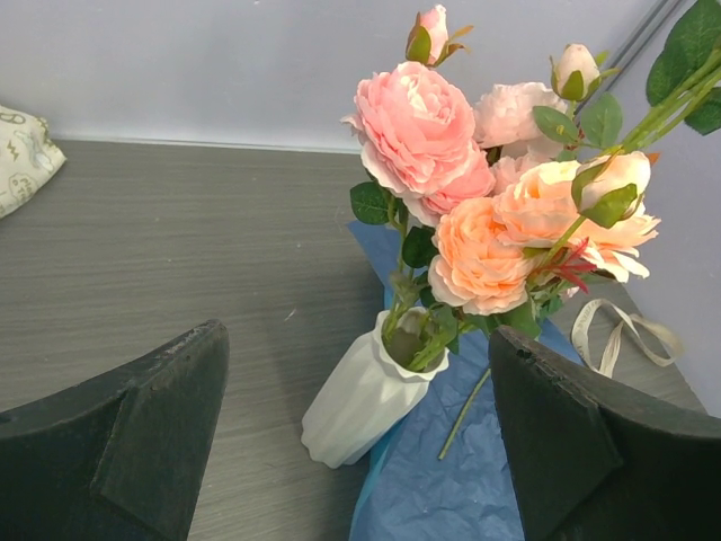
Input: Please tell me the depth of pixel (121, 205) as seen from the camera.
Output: 26.5 inches
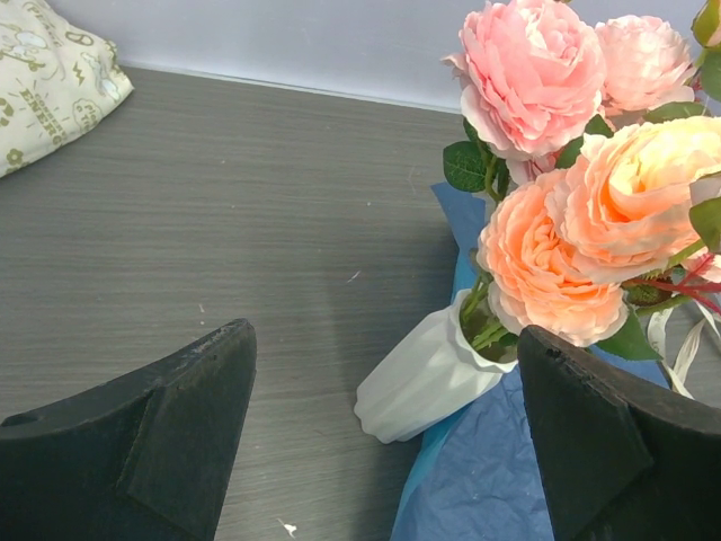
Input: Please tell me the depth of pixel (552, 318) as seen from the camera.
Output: 7.7 inches
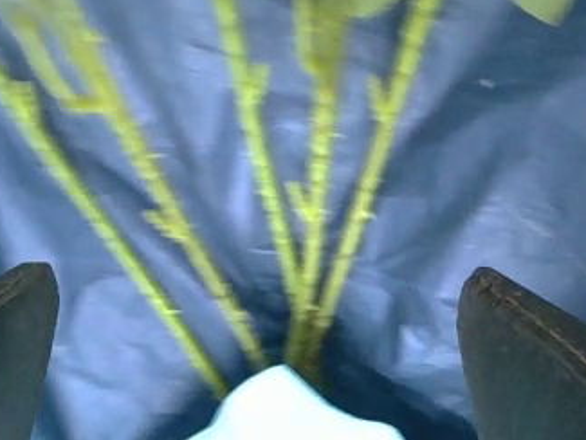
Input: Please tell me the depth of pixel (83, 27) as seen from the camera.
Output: 9.6 inches
